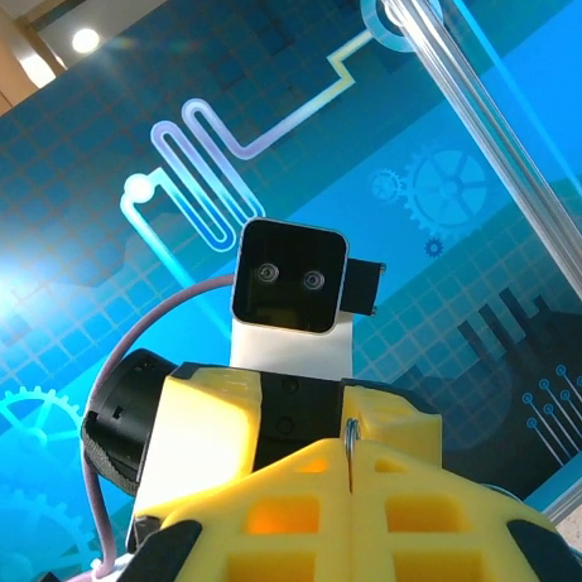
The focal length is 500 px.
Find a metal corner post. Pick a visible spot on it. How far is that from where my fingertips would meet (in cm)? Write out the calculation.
Where the fingertips would meet: at (352, 467), depth ≈ 9.3 cm
Metal corner post: at (434, 44), depth ≈ 72.5 cm
Forward = object depth - fingertip depth = 72.5 - 9.3 = 63.2 cm
Right of the fingertips ≈ 13.1 cm
Down from the fingertips ≈ -38.8 cm
Total distance = √(forward² + right² + down²) = √(63.2² + 13.1² + (-38.8)²) = 75.3 cm
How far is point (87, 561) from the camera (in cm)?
71.5
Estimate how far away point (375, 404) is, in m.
0.14
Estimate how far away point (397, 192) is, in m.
0.76
